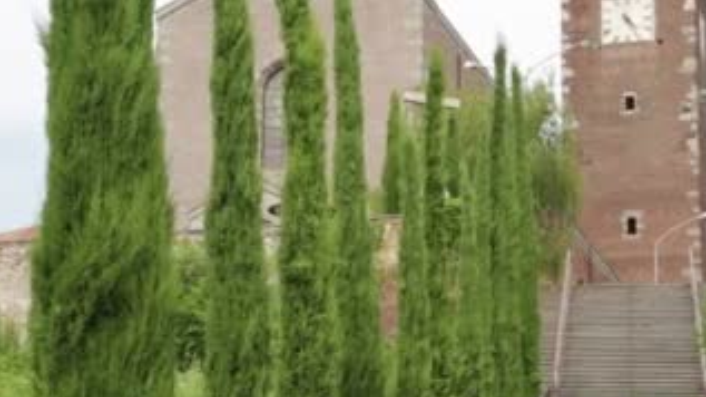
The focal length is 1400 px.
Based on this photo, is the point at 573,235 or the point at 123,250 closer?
the point at 123,250

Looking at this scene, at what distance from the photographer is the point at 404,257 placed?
47.2 ft

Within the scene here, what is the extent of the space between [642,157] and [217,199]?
29.7 m

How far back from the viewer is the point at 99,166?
6068 millimetres

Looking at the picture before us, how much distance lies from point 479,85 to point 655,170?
649 centimetres

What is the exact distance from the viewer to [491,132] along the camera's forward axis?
67.2 feet

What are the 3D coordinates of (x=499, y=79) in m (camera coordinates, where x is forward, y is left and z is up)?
(20.54, -2.15, 1.74)

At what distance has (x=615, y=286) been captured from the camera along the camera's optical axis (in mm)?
31245

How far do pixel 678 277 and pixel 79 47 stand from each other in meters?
32.6

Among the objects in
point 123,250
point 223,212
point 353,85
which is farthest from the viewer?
point 353,85

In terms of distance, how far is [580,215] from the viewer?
125 feet

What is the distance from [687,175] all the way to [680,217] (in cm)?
116

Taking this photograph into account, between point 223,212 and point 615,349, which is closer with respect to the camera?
point 223,212

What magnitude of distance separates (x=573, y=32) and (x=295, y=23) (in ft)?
93.3

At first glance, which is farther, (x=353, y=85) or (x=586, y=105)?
(x=586, y=105)

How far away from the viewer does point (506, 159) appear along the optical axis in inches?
822

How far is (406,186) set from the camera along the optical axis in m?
15.0

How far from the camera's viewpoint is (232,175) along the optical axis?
32.3ft

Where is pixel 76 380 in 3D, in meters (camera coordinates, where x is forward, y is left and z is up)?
(5.92, 1.16, -0.76)

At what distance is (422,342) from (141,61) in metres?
8.44

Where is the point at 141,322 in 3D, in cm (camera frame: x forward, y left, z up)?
(605, 91, -53)

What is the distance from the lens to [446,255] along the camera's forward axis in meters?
15.0

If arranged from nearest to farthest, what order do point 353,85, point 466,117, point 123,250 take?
point 123,250 < point 353,85 < point 466,117
